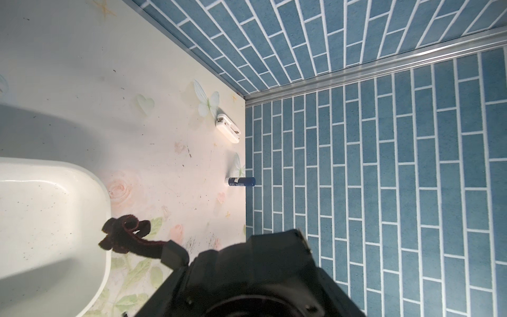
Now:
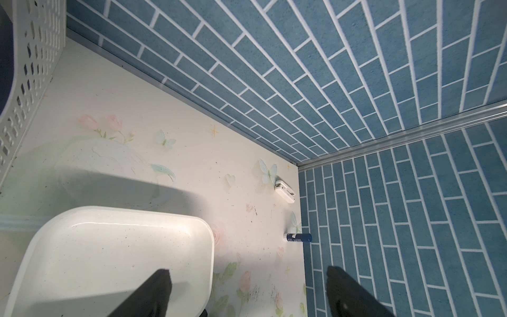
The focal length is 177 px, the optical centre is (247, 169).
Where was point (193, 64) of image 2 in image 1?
out of view
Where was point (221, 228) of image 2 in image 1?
[133, 176]
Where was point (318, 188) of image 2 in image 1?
[265, 127]
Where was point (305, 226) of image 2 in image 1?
[249, 168]
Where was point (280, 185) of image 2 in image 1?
[223, 120]
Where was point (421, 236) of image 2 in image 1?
[353, 176]
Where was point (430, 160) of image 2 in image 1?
[376, 102]
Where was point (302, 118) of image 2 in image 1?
[255, 21]
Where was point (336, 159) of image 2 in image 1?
[287, 94]
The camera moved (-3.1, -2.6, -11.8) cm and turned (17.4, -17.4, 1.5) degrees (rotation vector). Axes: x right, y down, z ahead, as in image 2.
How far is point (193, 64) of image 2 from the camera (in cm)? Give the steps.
Match in image 1: out of view, so can't triangulate
Depth by eye ≈ 38.5 cm
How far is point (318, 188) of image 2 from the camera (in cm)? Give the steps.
Match in image 1: (265, 127)
Lens distortion: small
Corrected for the turn = (265, 127) rotated by (-17.4, 17.4, -1.5) degrees = (322, 180)
Parallax in y = 180 - 188 = -8 px, too small to triangulate
Depth by eye ≈ 77.9 cm
